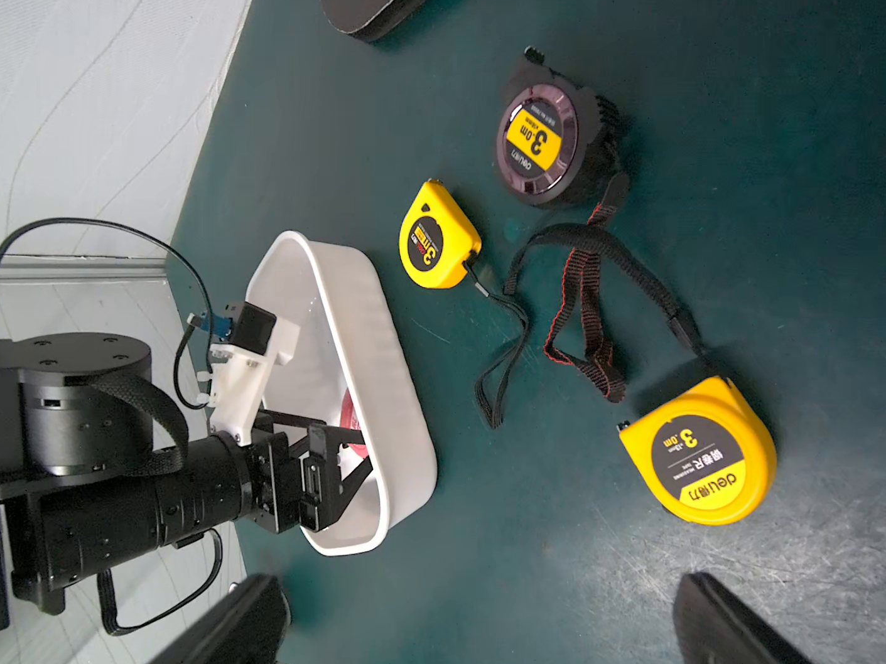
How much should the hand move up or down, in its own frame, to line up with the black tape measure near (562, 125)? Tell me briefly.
Target offset 9.2 cm up.
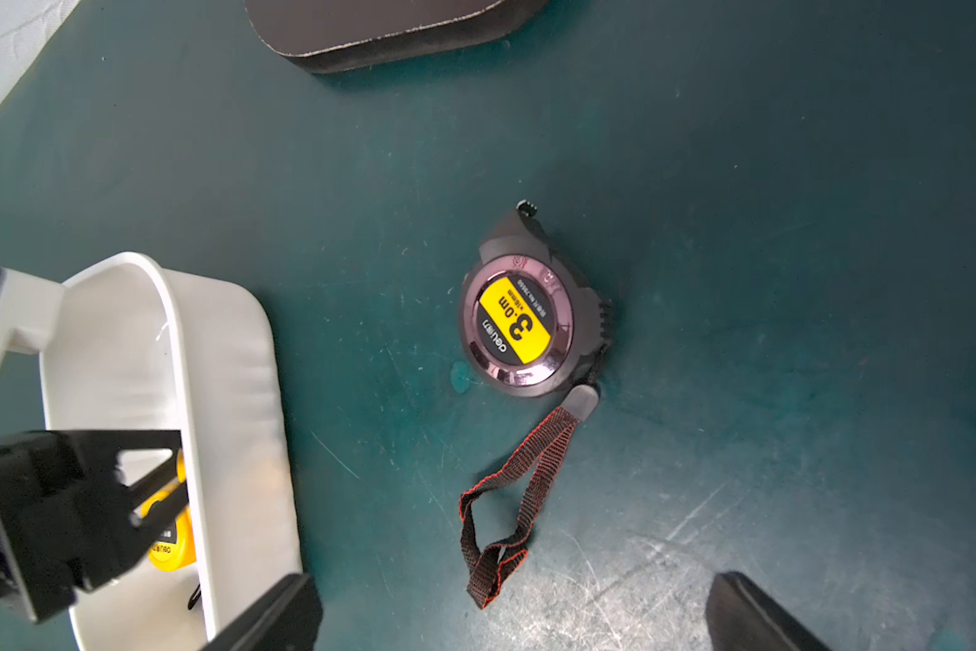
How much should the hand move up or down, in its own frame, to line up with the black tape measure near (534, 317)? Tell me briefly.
Target offset 3.0 cm up.
